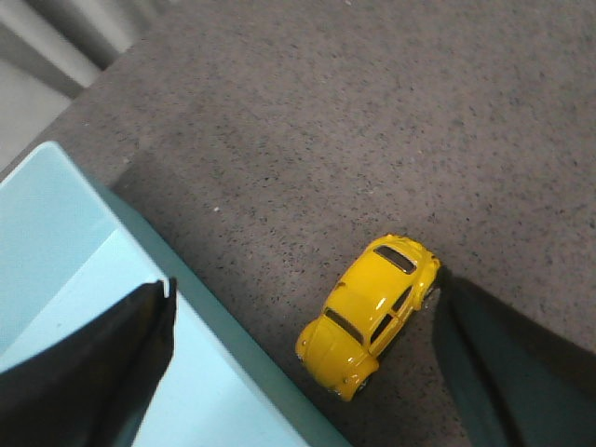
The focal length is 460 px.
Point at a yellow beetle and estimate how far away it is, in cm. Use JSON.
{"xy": [387, 283], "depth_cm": 26.2}
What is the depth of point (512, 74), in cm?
33.3
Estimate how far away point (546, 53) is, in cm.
33.1
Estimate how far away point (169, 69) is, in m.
0.48
